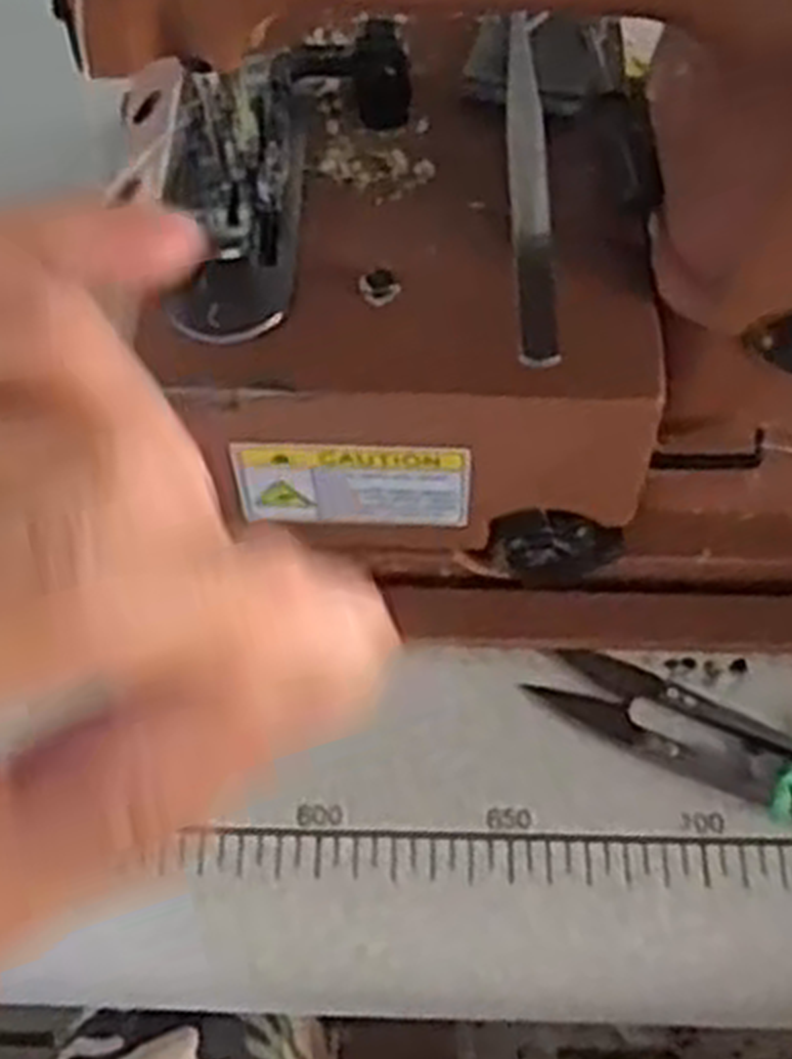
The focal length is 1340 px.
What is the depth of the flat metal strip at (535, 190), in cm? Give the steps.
Endpoints: (518, 13), (540, 370)
Physical size ≈ 9.2 cm
Apparent size = √((540 − 518)² + (370 − 13)²) = 358 px
Distance = focal length × physical size / apparent size = 1340 × 9.2 / 358 = 34.4 cm
